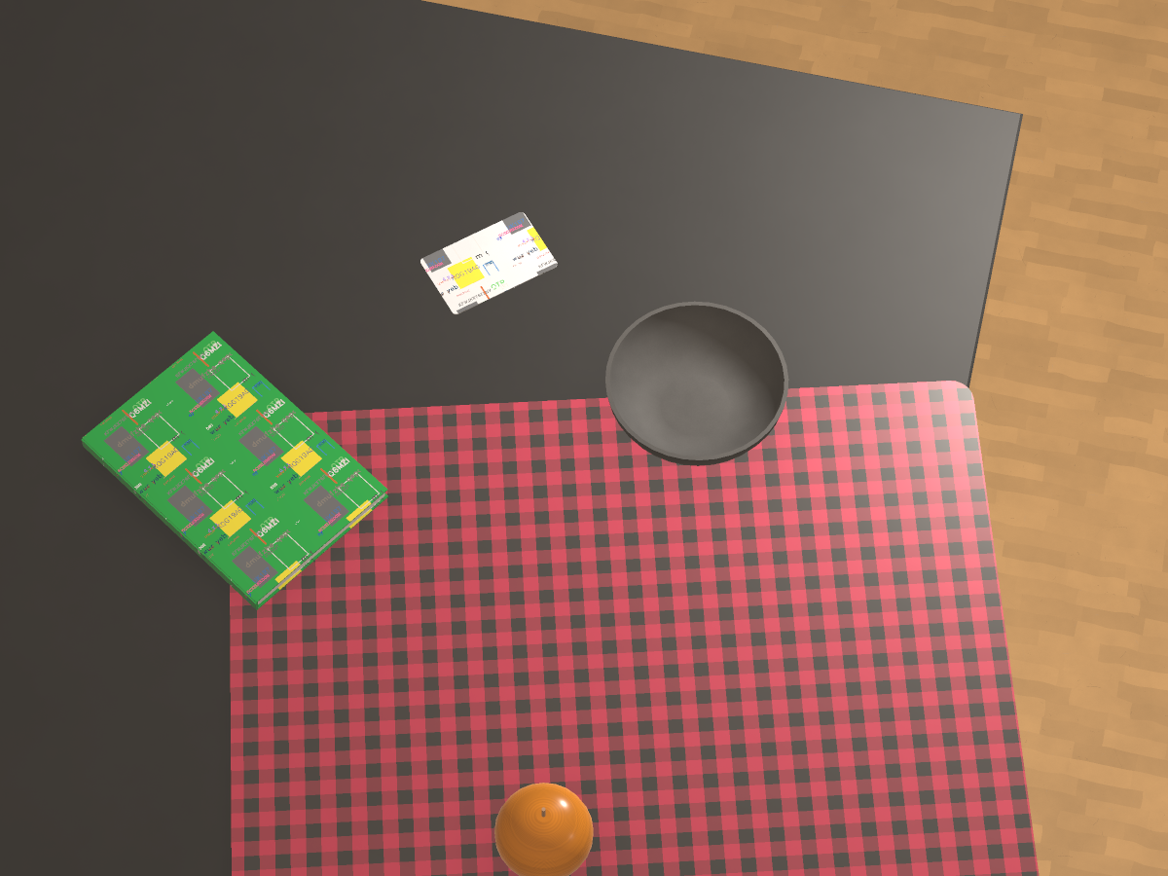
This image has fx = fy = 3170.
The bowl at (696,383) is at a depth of 2.2 m.
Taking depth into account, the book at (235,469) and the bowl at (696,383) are 0.3 m apart.
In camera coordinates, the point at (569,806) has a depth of 2.0 m.
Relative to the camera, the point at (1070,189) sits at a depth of 3.3 m.
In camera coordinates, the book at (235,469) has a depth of 2.2 m.
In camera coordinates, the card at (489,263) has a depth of 2.3 m.
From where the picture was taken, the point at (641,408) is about 2.2 m away.
